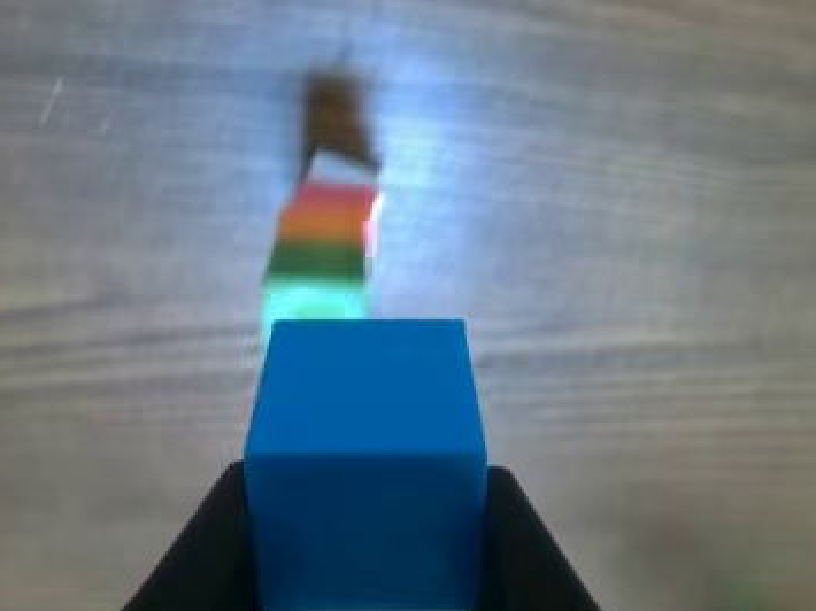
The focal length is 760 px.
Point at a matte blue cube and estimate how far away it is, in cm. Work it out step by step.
Pixel: (364, 453)
Endpoints: (244, 466), (486, 466)
Size in pixels = 486 - 244 = 242 px
Real size ~ 2.5 cm
Distance from the camera = focal length * real size / size in pixels = 760 * 2.5 / 242 = 7.9 cm
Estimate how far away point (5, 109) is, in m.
0.26
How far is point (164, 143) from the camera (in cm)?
27.0
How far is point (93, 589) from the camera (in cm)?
36.5
